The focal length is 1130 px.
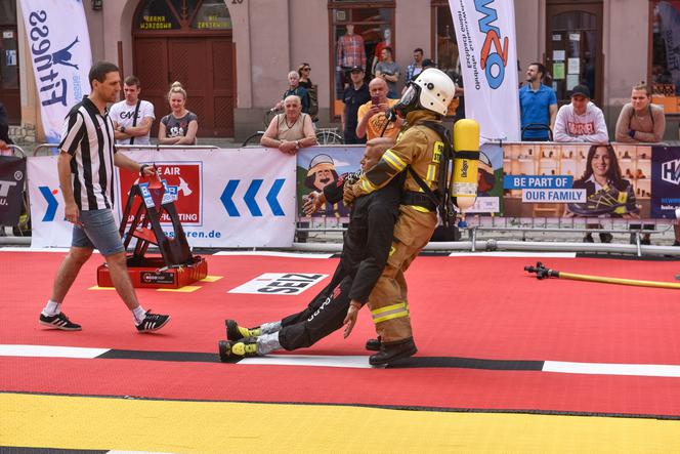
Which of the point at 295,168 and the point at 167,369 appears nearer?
the point at 167,369

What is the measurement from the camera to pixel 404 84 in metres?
25.5

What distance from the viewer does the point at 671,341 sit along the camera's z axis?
8.43 meters

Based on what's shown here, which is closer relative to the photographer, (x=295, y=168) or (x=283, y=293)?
(x=283, y=293)

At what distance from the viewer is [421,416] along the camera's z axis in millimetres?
6434

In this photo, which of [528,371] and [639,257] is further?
[639,257]

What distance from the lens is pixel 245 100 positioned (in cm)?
2652

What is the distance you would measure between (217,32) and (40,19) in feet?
44.2

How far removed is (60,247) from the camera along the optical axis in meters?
13.6

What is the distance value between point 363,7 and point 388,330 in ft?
63.4

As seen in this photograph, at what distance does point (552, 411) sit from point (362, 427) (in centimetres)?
115

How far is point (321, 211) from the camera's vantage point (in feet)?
43.6

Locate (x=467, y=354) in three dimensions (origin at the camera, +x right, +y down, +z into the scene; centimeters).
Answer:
(92, 91, 811)

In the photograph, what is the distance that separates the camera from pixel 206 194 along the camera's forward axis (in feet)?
43.6

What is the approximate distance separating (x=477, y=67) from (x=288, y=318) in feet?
20.3

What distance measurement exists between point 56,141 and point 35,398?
7664 millimetres

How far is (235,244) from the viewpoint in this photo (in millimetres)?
13305

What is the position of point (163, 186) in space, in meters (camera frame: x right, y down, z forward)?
(-1.74, -0.40, 11.16)

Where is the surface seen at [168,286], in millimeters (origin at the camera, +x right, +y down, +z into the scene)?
(-1679, 581, 11055)

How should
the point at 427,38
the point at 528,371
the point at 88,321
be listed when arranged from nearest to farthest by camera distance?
1. the point at 528,371
2. the point at 88,321
3. the point at 427,38

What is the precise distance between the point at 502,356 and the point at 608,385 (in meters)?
1.05

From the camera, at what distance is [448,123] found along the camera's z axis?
24.5m

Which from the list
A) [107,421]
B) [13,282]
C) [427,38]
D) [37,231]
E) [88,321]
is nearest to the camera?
[107,421]
